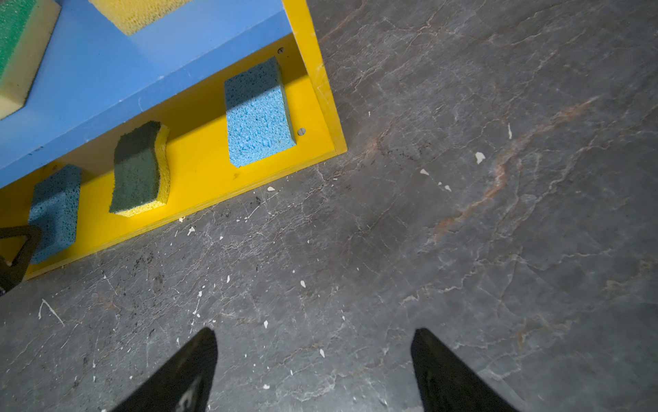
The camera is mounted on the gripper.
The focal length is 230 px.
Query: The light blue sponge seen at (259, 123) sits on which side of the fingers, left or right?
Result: Left.
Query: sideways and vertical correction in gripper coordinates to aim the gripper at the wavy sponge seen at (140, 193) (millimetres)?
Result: 212mm to the left, 22mm down.
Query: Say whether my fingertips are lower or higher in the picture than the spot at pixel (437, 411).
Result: Higher.
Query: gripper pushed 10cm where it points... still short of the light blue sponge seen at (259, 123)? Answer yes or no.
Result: Yes.
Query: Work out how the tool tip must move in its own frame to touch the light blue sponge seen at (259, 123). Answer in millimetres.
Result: 69mm to the left, 49mm up, 212mm forward.
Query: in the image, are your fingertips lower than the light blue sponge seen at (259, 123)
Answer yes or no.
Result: Yes.
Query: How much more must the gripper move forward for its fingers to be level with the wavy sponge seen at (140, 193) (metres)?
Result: 0.187m.
